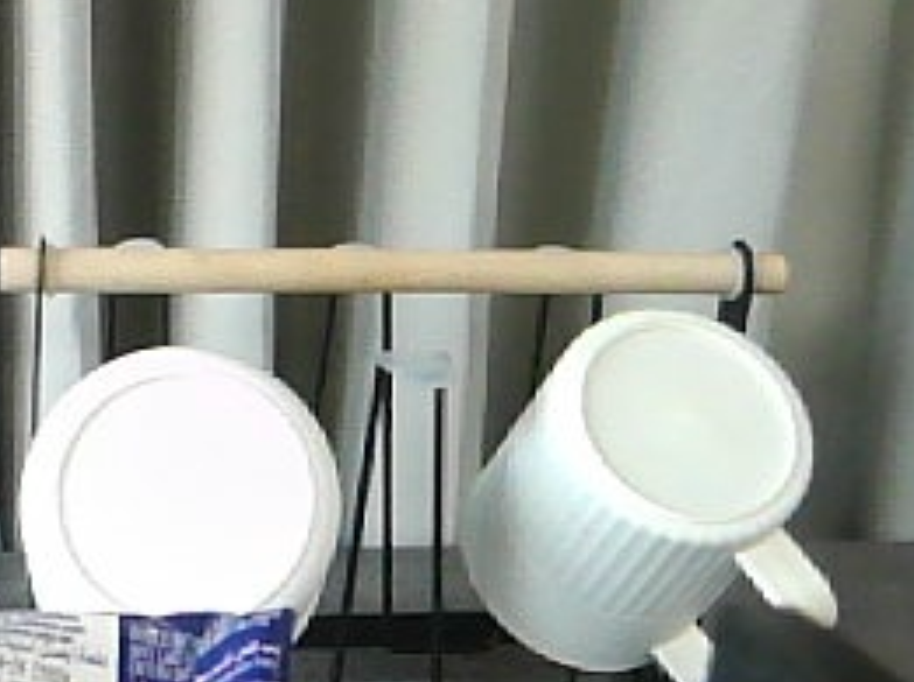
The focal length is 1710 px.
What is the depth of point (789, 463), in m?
0.481
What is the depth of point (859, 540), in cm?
77.3
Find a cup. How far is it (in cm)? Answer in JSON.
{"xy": [646, 480], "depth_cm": 47.4}
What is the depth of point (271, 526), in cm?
45.1
